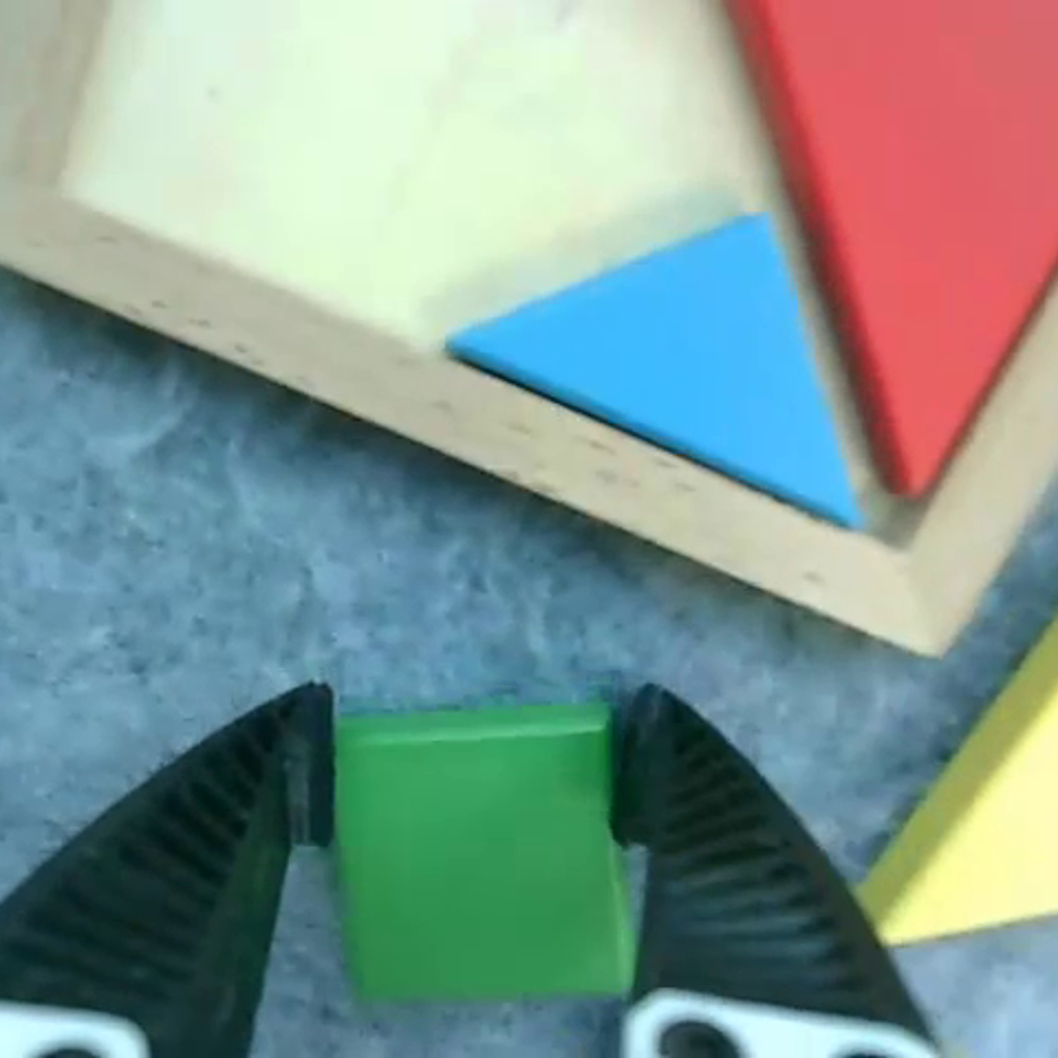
I need the width of the green square seen at (474, 847).
A: 15 millimetres
B: 33 millimetres
-> B
Depth of the red triangle seen at (926, 179) from the viewer?
A: 58 millimetres
B: 95 millimetres
-> B
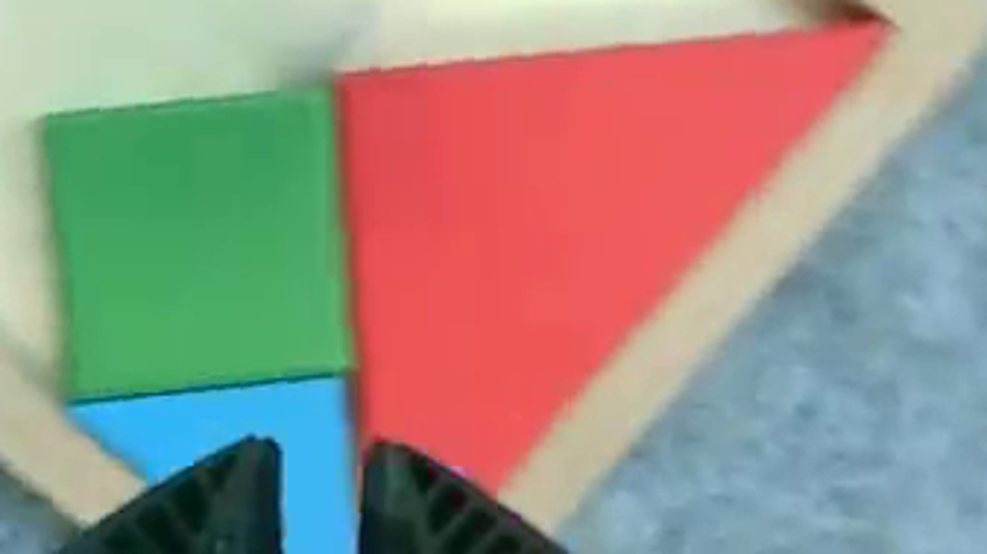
Depth of the red triangle seen at (572, 218) from the viewer?
A: 552 millimetres
B: 160 millimetres
C: 297 millimetres
D: 86 millimetres
-> B
